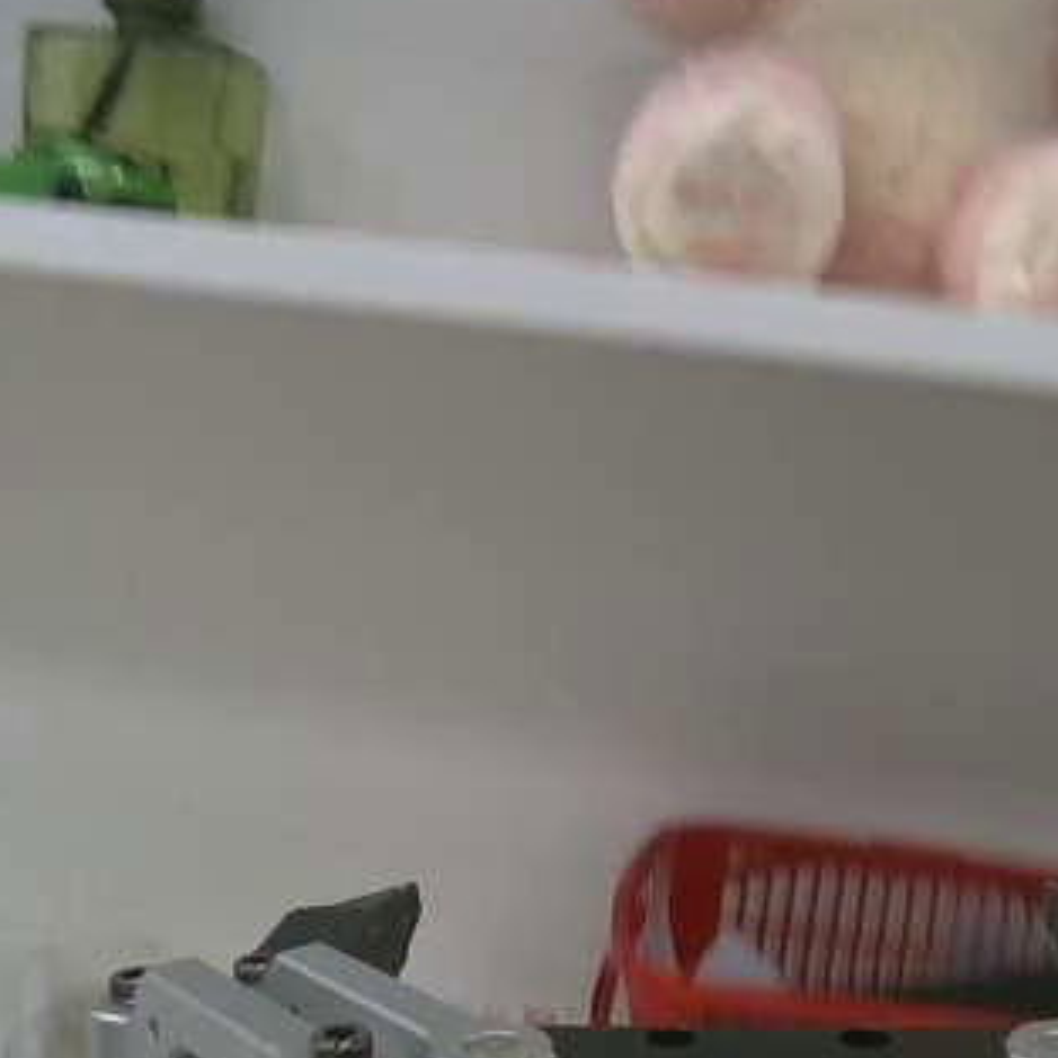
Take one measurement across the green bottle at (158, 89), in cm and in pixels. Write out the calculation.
Actual size ≈ 9.8 cm
Edges: (28, 78), (264, 98)
Size in the image = sqrt((264 - 28)^2 + (98 - 78)^2) = 237 px
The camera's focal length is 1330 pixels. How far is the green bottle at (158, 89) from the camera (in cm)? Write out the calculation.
Distance from the camera = focal length * actual size / size in the image = 1330 * 9.8 / 237 = 55.0 cm
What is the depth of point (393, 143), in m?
0.596
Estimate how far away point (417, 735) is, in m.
0.639
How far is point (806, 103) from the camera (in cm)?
38.9
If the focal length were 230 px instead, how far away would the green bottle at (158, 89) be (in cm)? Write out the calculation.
Distance from the camera = focal length * actual size / size in the image = 230 * 9.8 / 237 = 9.5 cm
